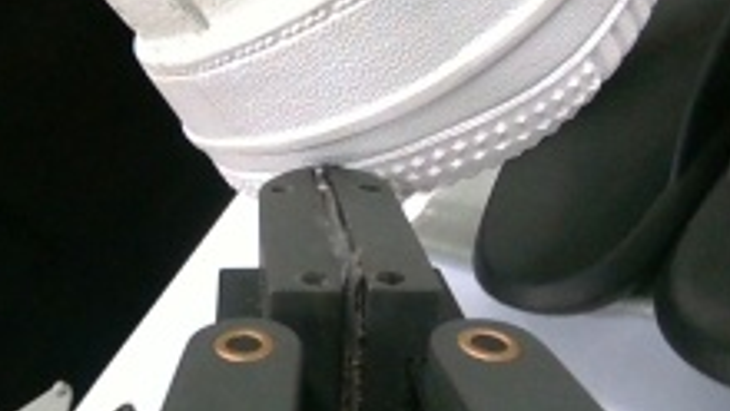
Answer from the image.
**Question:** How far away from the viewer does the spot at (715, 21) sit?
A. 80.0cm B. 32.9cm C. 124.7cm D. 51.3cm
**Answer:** B

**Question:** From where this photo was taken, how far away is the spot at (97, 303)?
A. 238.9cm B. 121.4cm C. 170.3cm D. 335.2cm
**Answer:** B

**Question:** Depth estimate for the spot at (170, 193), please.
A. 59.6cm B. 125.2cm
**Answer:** B

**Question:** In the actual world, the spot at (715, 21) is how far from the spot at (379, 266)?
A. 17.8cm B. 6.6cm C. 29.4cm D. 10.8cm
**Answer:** C

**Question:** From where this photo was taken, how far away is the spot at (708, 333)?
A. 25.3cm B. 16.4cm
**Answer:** A

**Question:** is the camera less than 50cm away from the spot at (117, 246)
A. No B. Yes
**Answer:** A

